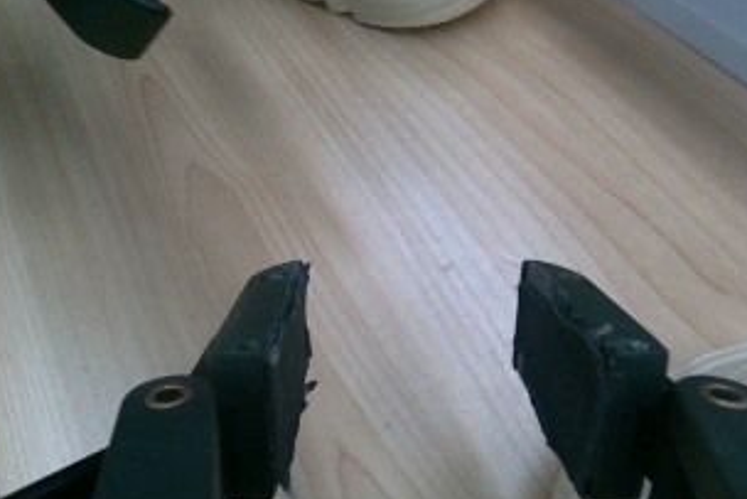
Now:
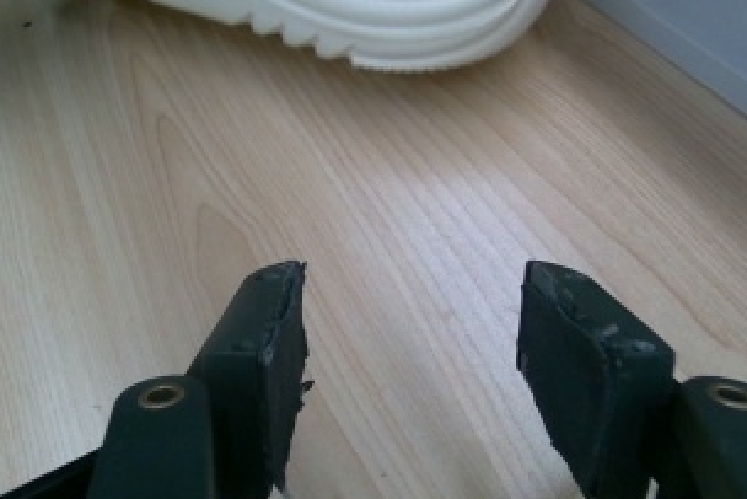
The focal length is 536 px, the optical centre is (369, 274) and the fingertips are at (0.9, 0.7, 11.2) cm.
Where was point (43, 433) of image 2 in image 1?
[26, 397]
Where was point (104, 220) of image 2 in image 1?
[87, 180]
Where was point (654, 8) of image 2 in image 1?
out of view
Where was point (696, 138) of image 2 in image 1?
[685, 96]
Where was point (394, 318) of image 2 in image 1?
[392, 271]
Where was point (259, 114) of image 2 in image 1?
[247, 74]
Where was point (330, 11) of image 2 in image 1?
out of view
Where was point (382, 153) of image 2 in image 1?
[375, 112]
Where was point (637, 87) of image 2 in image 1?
[625, 46]
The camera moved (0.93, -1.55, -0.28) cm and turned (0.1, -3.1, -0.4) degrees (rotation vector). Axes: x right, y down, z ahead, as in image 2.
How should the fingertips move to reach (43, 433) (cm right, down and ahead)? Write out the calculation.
Same point in image 1: (26, 397)
Lens distortion: small
Without the rotation = (26, 397) rotated by (-0.1, 3.1, 0.4) degrees = (65, 392)
Disparity in y = 392 - 433 = -41 px
Pixels from centre = 392 - 274 = 118 px
Depth = (focal length * move down - pixels from centre * move ahead) / disparity = (536 * (-1.55) - 118 * (-0.28)) / (-41) = (-830.8 - (-33.04)) / (-41) = -797.76 / (-41) = 19.5 cm
Right of the camera ≈ -12.0 cm
Down from the camera ≈ 5.9 cm
From the fingertips = (right, down, depth) - fingertips = (-12.0, 5.9, 19.5) - (0.9, 0.7, 11.2) = (-12.9, 5.2, 8.3) cm
Would the fingertips close on that exact spot? no
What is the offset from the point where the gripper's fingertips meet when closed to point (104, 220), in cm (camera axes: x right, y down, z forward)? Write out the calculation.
Same point in image 1: (87, 180)
Lens distortion: small
Without the rotation = (87, 180) rotated by (-0.1, 3.1, 0.4) degrees = (124, 182)
Disparity in y = 182 - 220 = -38 px
Pixels from centre = 182 - 274 = -92 px
Depth = (focal length * move down - pixels from centre * move ahead) / disparity = (536 * (-1.55) - (-92) * (-0.28)) / (-38) = (-830.8 - 25.76) / (-38) = -856.56 / (-38) = 22.5 cm
Right of the camera = (x - centre x) * depth / focal length = (104 - 369) * 22.5 / 536 = -11.1 cm
Down from the camera = (y - centre y) * depth / focal length = (220 - 274) * 22.5 / 536 = -2.3 cm
From the fingertips = (right, down, depth) - fingertips = (-11.1, -2.3, 22.5) - (0.9, 0.7, 11.2) = (-12.0, -3.0, 11.3) cm
Would the fingertips close on that exact spot? no
